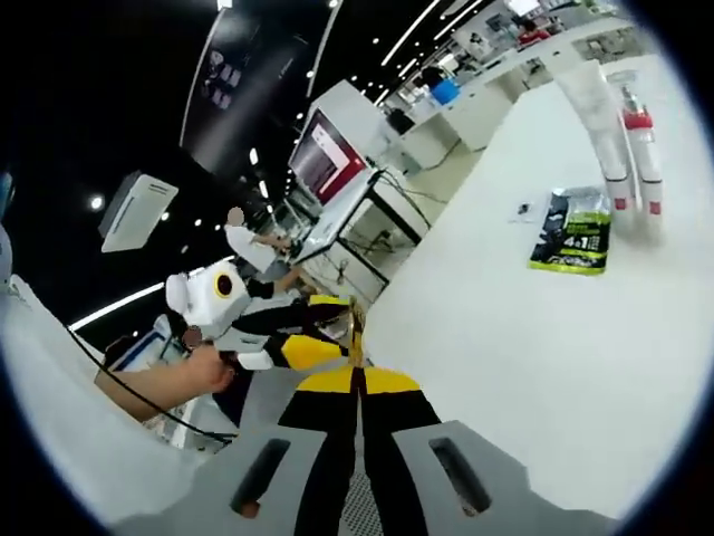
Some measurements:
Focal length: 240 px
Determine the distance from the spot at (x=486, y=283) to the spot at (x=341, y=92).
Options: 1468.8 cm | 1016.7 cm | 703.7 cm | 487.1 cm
487.1 cm
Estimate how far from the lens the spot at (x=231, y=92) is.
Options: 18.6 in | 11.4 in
18.6 in
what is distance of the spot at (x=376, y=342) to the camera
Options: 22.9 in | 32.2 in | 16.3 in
16.3 in
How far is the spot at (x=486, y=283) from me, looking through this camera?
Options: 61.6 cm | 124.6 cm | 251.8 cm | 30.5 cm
30.5 cm
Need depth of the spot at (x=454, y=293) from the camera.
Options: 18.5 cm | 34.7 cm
34.7 cm
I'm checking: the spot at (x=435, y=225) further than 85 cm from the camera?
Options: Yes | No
No
